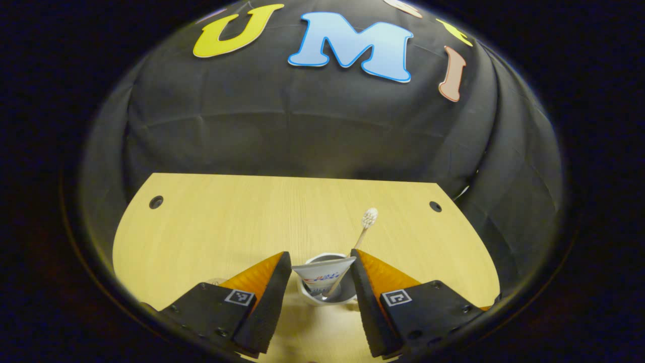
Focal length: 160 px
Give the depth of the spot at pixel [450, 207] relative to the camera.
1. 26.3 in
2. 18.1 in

2

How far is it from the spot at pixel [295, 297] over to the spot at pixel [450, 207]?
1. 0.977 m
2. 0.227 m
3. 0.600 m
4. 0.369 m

3

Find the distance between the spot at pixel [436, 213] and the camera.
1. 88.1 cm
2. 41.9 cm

2

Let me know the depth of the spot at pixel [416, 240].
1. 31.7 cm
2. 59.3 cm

1

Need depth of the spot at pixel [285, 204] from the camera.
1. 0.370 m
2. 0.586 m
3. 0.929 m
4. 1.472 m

1

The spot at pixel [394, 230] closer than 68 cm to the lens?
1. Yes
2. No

1

